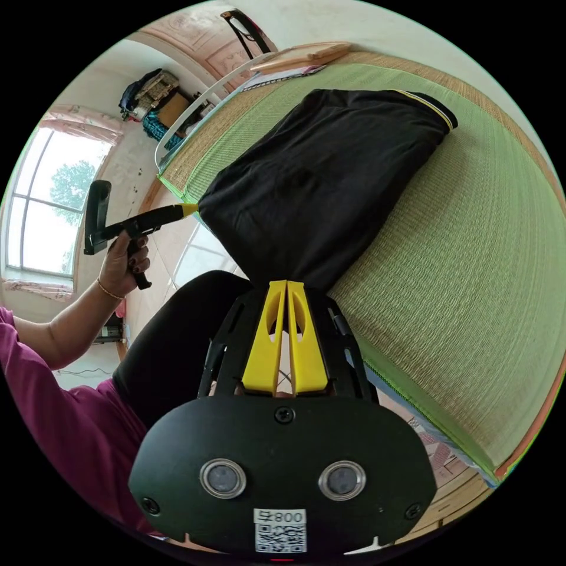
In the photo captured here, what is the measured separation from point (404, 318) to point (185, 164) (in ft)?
2.331

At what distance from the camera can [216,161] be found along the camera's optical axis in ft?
1.099

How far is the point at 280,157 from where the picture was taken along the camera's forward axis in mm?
224

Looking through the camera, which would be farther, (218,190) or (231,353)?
(218,190)

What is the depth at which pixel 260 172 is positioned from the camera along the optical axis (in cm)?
22.7

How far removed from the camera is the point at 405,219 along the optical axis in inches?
6.54

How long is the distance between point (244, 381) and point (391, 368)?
17.2cm

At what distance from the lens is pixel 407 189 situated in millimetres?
167

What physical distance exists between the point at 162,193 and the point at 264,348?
291.0 cm

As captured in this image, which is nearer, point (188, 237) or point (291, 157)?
point (291, 157)

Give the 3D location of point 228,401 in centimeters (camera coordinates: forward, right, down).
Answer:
(4.6, -2.0, 3.9)

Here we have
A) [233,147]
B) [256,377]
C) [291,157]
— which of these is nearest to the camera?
[256,377]

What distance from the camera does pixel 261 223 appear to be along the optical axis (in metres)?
0.222

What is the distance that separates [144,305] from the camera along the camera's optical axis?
64.30 inches

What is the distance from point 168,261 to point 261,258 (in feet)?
5.779

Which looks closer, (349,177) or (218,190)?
(349,177)

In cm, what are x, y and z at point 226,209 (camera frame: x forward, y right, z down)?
(24.7, -9.9, -12.7)

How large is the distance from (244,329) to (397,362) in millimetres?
173

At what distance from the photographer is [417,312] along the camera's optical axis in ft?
0.487

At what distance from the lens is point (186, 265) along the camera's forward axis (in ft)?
4.357

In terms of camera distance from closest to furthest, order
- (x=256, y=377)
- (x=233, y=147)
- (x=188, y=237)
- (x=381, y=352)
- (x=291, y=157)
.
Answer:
(x=256, y=377) < (x=381, y=352) < (x=291, y=157) < (x=233, y=147) < (x=188, y=237)

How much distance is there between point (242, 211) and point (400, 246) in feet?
0.744

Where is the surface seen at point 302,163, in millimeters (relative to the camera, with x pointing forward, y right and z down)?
(208, 25, -186)
